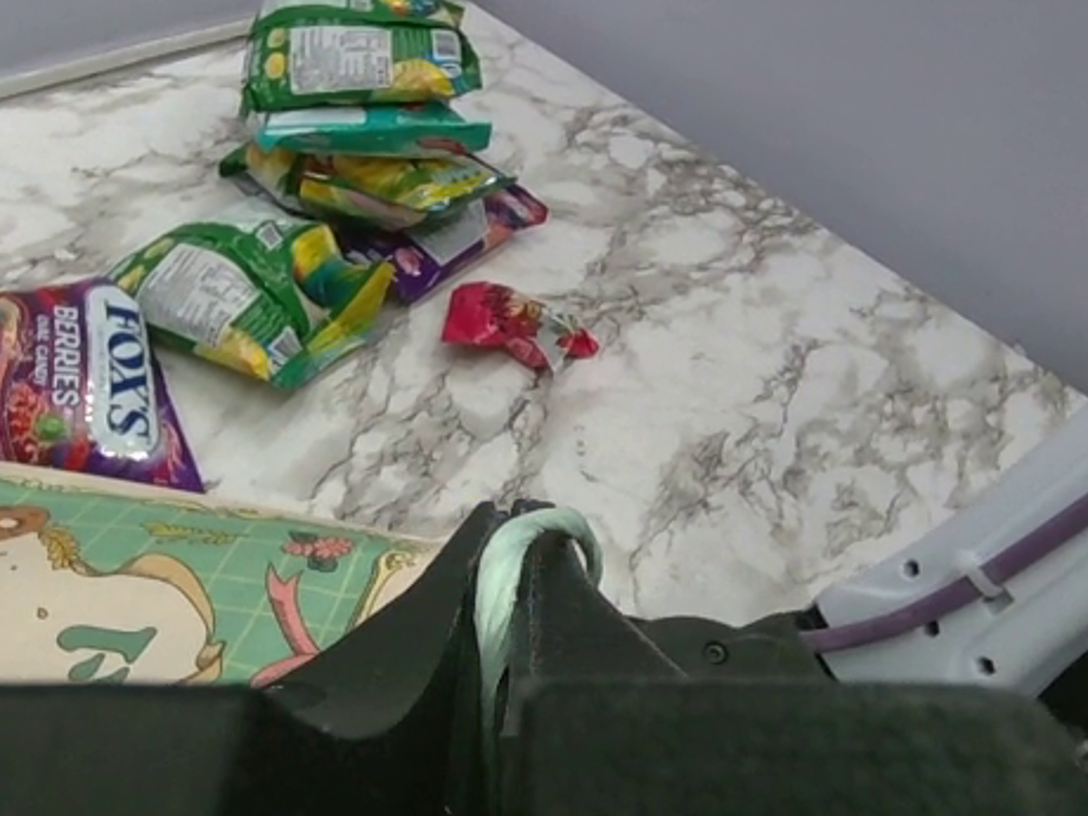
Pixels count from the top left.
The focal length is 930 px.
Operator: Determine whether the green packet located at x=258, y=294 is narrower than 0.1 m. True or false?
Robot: false
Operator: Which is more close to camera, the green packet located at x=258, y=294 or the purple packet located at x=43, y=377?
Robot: The purple packet, I think.
